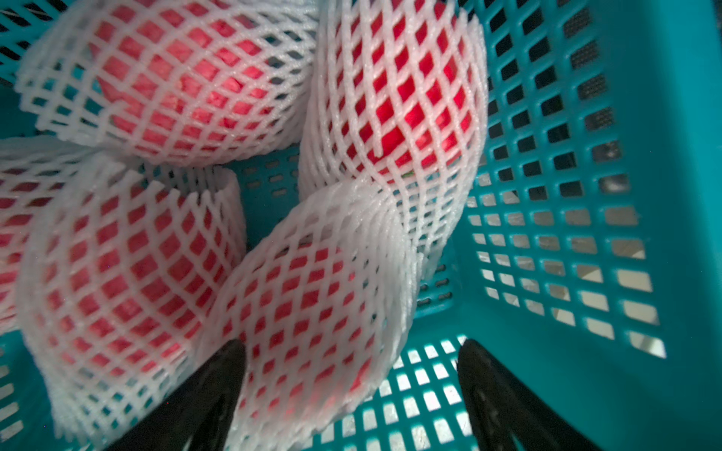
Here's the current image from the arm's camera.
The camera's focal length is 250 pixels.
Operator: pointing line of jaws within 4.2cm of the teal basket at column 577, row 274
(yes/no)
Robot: no
